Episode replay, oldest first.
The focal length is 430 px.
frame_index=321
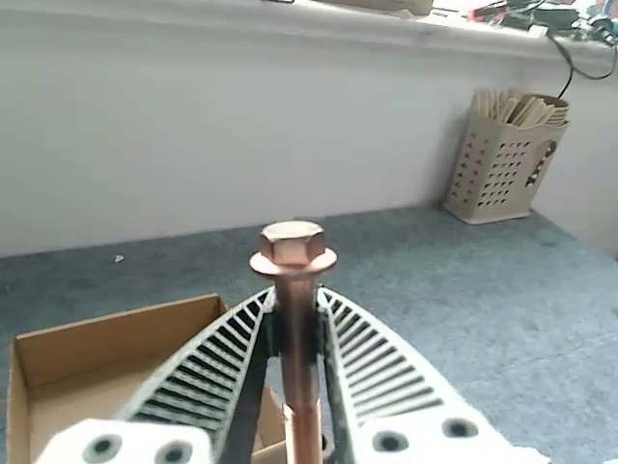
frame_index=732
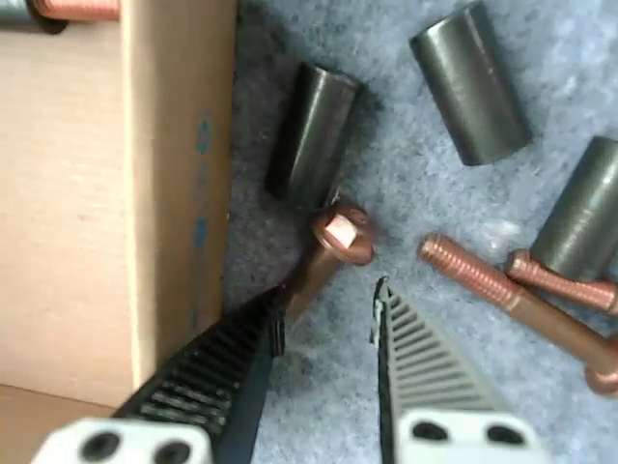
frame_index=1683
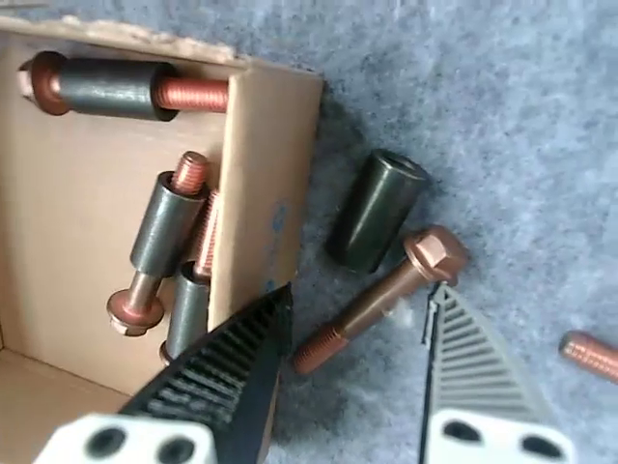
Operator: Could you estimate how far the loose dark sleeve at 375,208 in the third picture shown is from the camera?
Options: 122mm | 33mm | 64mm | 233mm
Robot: 122mm
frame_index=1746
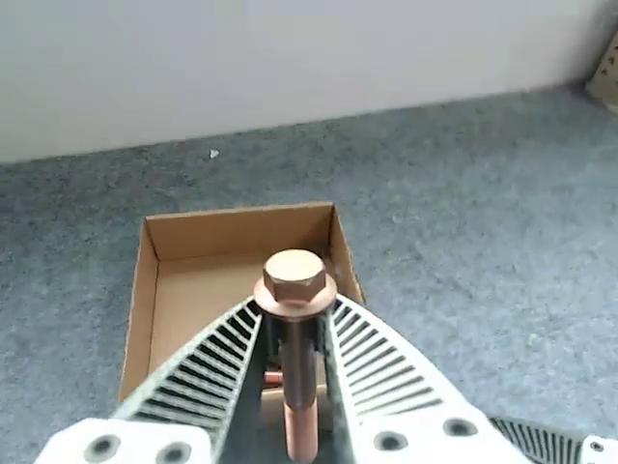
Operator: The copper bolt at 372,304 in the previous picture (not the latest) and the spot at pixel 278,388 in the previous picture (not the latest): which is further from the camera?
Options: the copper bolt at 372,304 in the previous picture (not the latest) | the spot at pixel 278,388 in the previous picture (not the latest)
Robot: the spot at pixel 278,388 in the previous picture (not the latest)
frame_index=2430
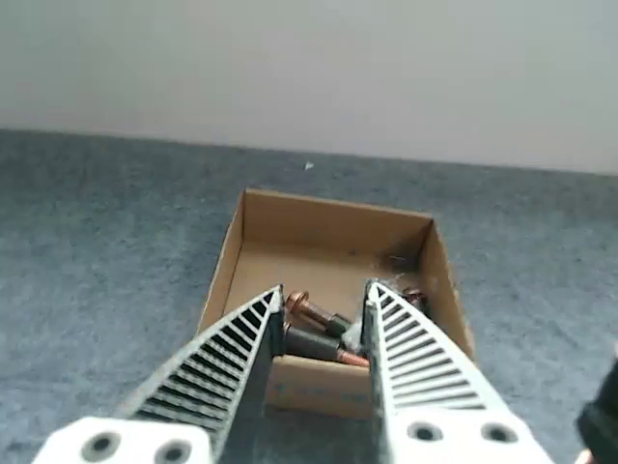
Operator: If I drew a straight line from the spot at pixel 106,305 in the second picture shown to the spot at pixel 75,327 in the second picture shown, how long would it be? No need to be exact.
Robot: 18mm
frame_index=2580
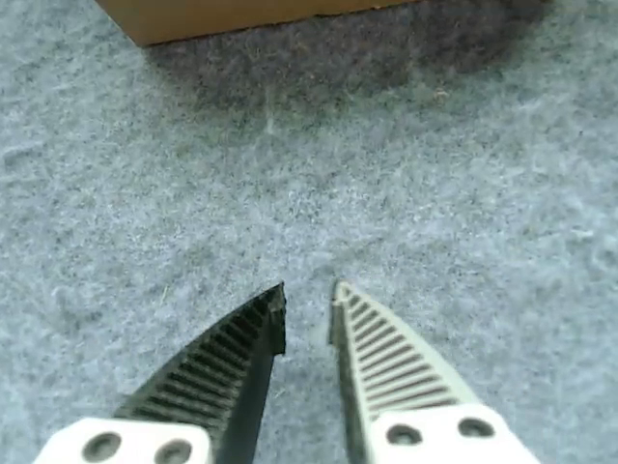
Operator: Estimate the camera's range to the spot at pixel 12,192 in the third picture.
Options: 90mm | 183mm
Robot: 183mm
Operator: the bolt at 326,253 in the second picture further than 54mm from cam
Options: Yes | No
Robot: Yes
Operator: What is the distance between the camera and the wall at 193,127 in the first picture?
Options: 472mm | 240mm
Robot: 472mm
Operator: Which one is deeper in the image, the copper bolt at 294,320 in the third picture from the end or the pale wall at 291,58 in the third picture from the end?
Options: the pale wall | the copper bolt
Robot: the pale wall
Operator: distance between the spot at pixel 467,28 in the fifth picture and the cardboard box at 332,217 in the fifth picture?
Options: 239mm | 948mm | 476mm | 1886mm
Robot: 239mm
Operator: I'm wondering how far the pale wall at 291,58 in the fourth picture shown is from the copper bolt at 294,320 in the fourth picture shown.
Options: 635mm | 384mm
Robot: 384mm
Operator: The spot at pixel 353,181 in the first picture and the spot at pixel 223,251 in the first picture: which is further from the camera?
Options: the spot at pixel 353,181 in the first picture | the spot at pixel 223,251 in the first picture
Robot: the spot at pixel 353,181 in the first picture
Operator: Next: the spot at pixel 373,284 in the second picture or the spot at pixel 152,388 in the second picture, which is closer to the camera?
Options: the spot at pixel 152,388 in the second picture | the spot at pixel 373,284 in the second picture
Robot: the spot at pixel 152,388 in the second picture
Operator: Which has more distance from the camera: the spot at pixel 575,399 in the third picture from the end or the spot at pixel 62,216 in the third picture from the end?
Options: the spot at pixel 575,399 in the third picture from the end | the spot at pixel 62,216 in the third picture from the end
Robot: the spot at pixel 62,216 in the third picture from the end
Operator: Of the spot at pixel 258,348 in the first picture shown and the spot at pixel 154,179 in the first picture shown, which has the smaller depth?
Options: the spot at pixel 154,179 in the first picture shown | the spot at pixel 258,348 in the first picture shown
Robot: the spot at pixel 258,348 in the first picture shown
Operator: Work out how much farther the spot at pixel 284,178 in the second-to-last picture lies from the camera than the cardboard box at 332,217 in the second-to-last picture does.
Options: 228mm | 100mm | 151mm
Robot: 100mm
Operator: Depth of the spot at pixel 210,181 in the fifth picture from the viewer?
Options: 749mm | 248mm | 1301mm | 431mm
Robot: 431mm
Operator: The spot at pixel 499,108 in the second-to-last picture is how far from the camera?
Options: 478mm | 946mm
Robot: 478mm
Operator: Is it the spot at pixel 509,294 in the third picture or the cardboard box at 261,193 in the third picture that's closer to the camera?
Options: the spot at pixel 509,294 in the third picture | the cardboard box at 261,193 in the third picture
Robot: the cardboard box at 261,193 in the third picture
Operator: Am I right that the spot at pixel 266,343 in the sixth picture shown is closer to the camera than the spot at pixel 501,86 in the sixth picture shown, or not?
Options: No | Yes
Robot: Yes
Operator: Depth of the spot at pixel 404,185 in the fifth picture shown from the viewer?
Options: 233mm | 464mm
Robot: 464mm
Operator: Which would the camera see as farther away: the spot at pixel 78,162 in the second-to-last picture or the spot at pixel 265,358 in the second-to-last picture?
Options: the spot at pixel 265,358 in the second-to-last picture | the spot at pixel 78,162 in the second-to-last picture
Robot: the spot at pixel 78,162 in the second-to-last picture
